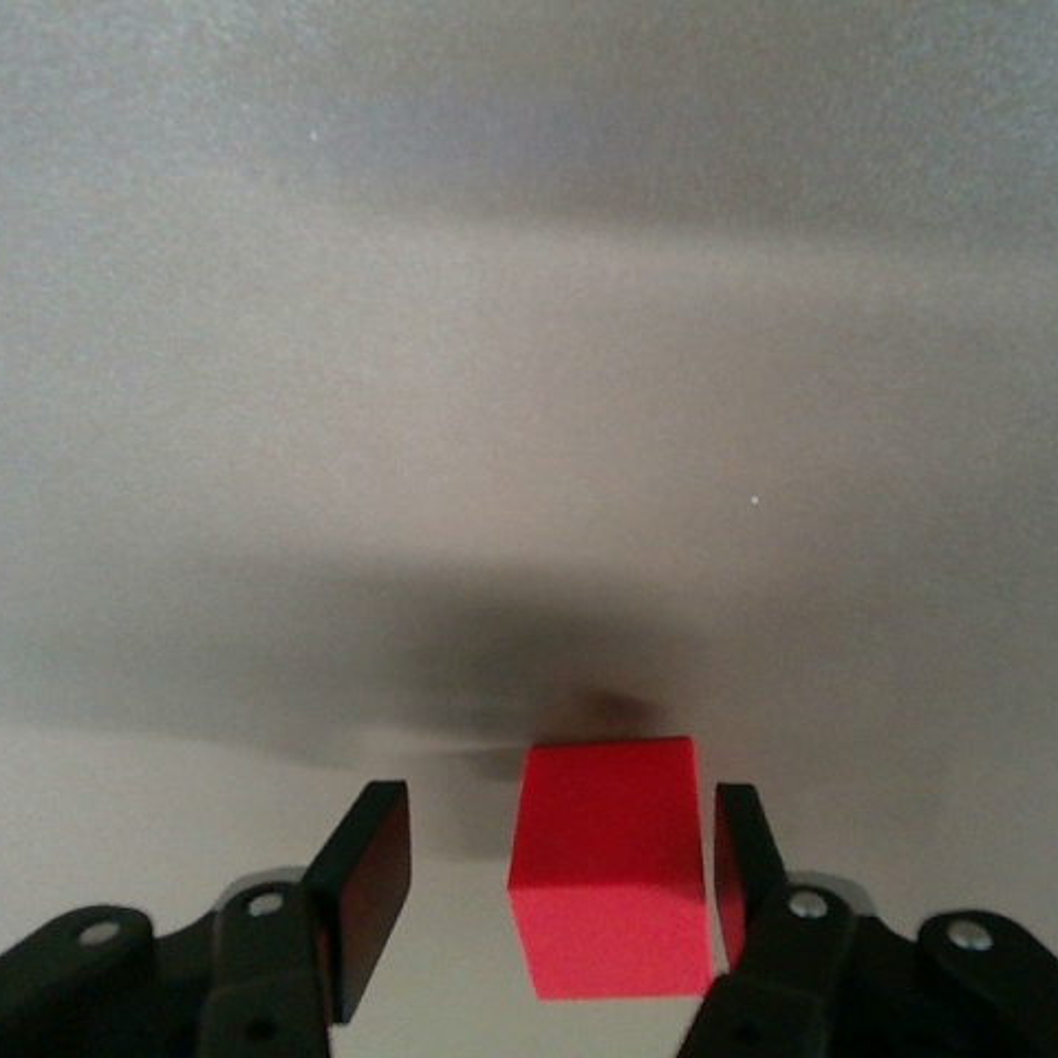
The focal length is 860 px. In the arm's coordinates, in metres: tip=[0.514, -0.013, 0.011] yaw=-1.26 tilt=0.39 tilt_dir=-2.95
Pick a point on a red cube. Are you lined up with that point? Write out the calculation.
Red cube: pixel (607, 871)
Going straight down, the gripper lands at: (559, 861)
Error right in the image ~ 0.010 m
Error up in the image ~ 0.016 m
Image right, in the arm's axes = (cos(yaw), sin(yaw)) = (cos(-1.26), sin(-1.26)) = (0.306, -0.952)
Image up, in the arm's axes = (-sin(yaw), cos(yaw)) = (0.952, 0.306)
Move = error right * image right + error up * image up = 0.010 * (0.306, -0.952) + 0.016 * (0.952, 0.306) = (0.018, -0.005) m
Target = tip + move = (0.514, -0.013) + (0.018, -0.005) = (0.532, -0.018) m
Distance to move = sqrt(0.018**2 + (-0.005)**2) = 0.019 m
Lined up (within 0.02 m)? 0.019 < 0.02, so yes
